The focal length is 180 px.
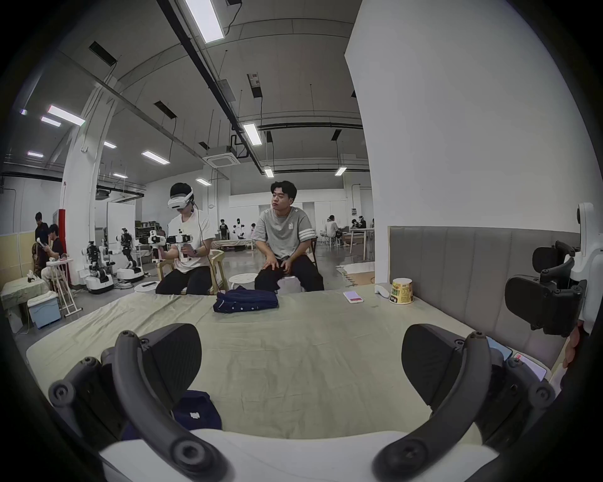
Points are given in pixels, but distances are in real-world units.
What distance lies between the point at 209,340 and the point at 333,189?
841.8cm

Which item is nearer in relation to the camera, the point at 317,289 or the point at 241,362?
the point at 241,362

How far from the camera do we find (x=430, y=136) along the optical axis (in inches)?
26.53

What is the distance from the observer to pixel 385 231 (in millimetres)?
1352

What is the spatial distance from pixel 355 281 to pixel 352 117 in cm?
578.2

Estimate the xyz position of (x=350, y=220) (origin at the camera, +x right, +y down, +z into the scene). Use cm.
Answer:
(224.5, -98.6, 807.1)

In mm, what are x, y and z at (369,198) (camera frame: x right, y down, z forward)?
(3278, -2126, 8177)

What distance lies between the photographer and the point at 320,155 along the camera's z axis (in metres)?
8.805

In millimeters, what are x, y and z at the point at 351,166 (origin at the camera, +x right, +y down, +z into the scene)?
(2476, -3784, 8269)

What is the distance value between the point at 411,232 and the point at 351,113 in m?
6.331

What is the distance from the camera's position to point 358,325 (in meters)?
0.643

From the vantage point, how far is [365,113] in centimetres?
137.9

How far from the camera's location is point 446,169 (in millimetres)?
613

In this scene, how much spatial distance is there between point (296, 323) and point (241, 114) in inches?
269.14

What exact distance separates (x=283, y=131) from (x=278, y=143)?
902mm

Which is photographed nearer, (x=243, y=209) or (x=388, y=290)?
(x=388, y=290)

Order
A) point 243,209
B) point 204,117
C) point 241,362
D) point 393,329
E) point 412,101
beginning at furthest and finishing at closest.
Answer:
point 243,209
point 204,117
point 412,101
point 393,329
point 241,362

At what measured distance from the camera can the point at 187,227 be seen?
1266 millimetres

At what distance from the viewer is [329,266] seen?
13.811ft

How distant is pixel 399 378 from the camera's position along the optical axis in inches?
13.05

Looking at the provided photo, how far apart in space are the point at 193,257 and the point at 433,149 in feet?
5.650

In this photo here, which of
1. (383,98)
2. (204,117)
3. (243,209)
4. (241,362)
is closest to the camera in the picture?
(241,362)

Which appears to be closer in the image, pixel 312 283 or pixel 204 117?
pixel 312 283
